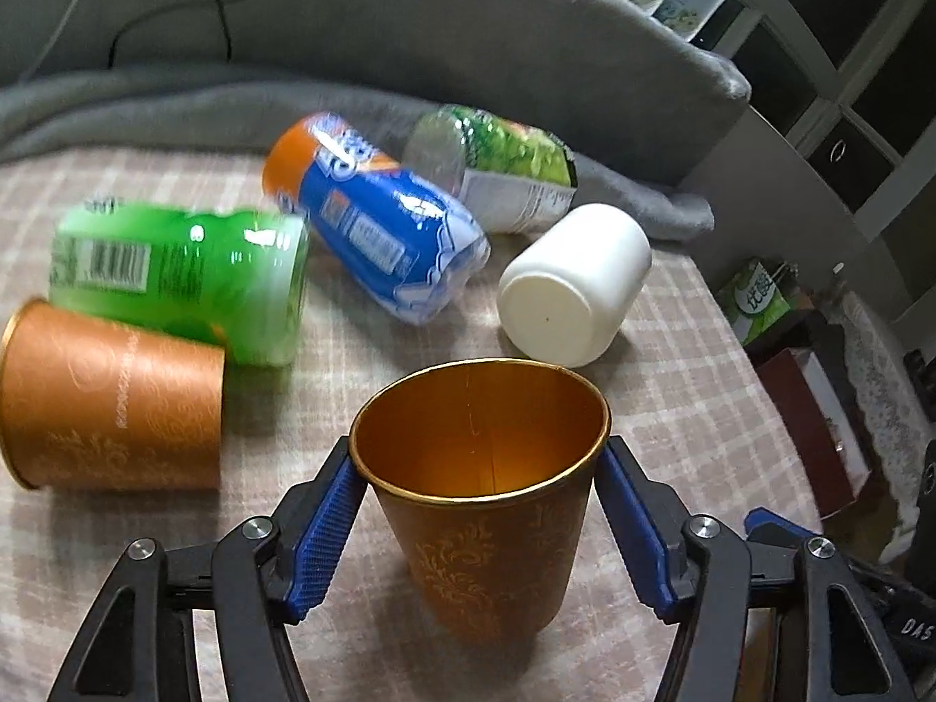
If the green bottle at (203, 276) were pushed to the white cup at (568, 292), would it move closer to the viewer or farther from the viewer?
farther

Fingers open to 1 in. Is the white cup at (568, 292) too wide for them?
yes

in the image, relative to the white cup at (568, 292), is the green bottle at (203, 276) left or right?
left

